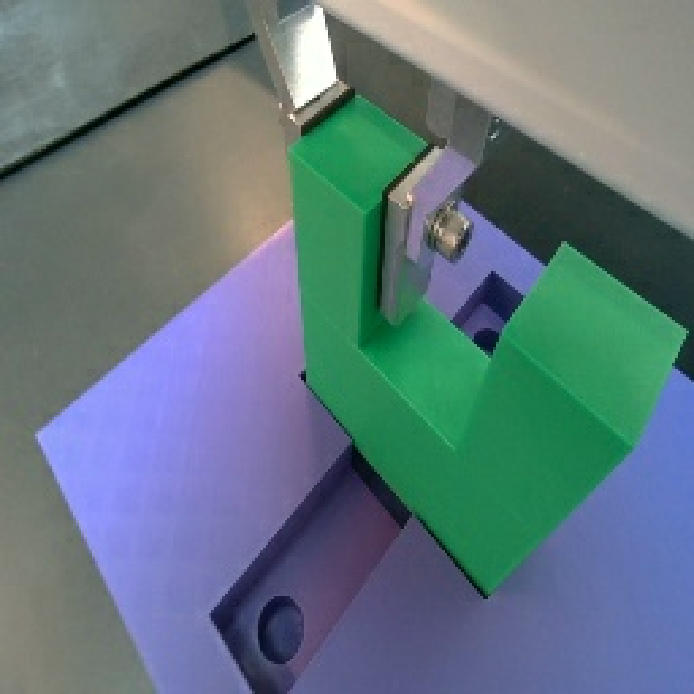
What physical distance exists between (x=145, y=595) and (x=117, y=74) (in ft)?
1.175

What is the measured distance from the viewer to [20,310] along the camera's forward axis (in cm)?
28.0

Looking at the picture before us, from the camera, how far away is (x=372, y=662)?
0.481 ft

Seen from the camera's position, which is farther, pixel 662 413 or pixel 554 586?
pixel 662 413

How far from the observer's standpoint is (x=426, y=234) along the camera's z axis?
4.53 inches

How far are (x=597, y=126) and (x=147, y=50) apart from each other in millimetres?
431

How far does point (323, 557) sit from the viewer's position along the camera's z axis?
0.594 ft

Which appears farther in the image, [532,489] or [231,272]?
[231,272]

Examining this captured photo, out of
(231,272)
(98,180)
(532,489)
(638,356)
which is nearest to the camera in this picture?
(638,356)

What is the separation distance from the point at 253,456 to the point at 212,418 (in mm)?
24

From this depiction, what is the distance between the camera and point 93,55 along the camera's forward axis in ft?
1.203

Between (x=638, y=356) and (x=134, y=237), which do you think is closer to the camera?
(x=638, y=356)

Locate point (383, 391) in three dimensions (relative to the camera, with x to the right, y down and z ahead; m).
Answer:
(0.016, 0.012, 0.150)

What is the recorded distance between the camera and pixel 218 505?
170 millimetres

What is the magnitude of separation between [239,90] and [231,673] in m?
0.372

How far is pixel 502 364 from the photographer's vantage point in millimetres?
101

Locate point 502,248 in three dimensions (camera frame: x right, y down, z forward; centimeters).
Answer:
(9.2, -4.1, 23.6)

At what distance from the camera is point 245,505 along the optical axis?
17.0 cm

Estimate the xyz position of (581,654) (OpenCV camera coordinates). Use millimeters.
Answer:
(86, 82, 148)

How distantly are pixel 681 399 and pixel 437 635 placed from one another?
144 millimetres

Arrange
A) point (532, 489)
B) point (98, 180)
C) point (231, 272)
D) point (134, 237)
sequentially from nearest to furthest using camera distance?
point (532, 489)
point (231, 272)
point (134, 237)
point (98, 180)

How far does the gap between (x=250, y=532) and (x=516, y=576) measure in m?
0.103

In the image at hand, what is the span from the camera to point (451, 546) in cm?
16.6
